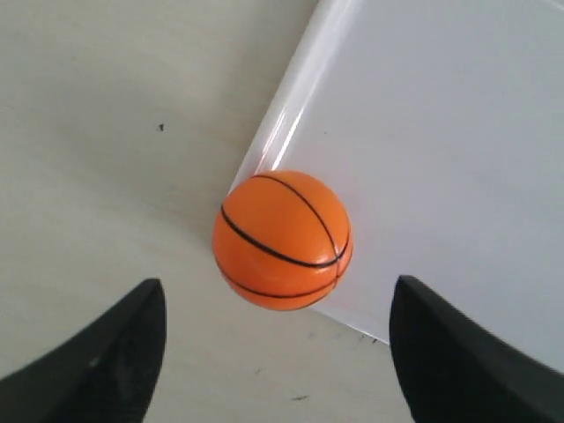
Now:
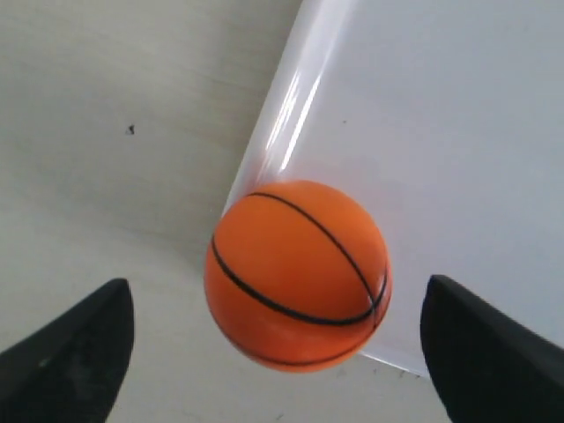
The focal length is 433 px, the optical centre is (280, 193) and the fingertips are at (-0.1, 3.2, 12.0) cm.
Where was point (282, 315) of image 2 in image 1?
[274, 258]
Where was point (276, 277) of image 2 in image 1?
[271, 232]
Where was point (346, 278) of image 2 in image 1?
[320, 237]
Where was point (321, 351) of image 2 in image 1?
[300, 287]
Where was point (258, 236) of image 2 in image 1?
[258, 203]
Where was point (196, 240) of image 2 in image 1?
[203, 218]
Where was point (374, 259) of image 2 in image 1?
[340, 228]
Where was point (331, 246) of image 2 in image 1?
[311, 214]
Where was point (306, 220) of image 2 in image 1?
[294, 195]
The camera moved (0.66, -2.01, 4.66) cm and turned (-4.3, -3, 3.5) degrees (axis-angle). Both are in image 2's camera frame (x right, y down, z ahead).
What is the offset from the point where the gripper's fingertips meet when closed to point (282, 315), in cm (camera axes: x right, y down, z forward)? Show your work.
In image 1: (274, 258)
Lens distortion: small
Without the rotation = (274, 258) rotated by (4.3, 3, -3.5) degrees = (300, 225)
Parallax in y = 225 − 315 = -90 px
Pixels from centre = 225 − 193 = 32 px
Depth = (focal length × move down − pixels from centre × move ahead) ÷ parallax = (433 × (-2.01) − 32 × 4.66) ÷ (-90) = (-870.33 − 149.12) ÷ (-90) = -1019.45 ÷ (-90) = 11.3 cm
Right of the camera = (x − centre x) × depth ÷ focal length = (282 − 280) × 11.3 ÷ 433 = 0.1 cm
Down from the camera = (y − centre y) × depth ÷ focal length = (315 − 193) × 11.3 ÷ 433 = 3.2 cm
From the fingertips = (right, down, depth) − fingertips = (0.1, 3.2, 11.3) − (-0.1, 3.2, 12.0) = (0.2, 0.0, -0.7) cm
Between the fingers? yes
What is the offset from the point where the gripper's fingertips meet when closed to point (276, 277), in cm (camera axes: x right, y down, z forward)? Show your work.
In image 1: (271, 232)
Lens distortion: small
Without the rotation = (271, 232) rotated by (4.3, 3, -3.5) degrees = (295, 199)
Parallax in y = 199 − 277 = -78 px
Pixels from centre = 199 − 193 = 6 px
Depth = (focal length × move down − pixels from centre × move ahead) ÷ parallax = (433 × (-2.01) − 6 × 4.66) ÷ (-78) = (-870.33 − 27.96) ÷ (-78) = -898.29 ÷ (-78) = 11.5 cm
Right of the camera = (x − centre x) × depth ÷ focal length = (276 − 280) × 11.5 ÷ 433 = -0.1 cm
Down from the camera = (y − centre y) × depth ÷ focal length = (277 − 193) × 11.5 ÷ 433 = 2.2 cm
From the fingertips = (right, down, depth) − fingertips = (-0.1, 2.2, 11.5) − (-0.1, 3.2, 12.0) = (0.0, -1.0, -0.5) cm
Between the fingers? maybe
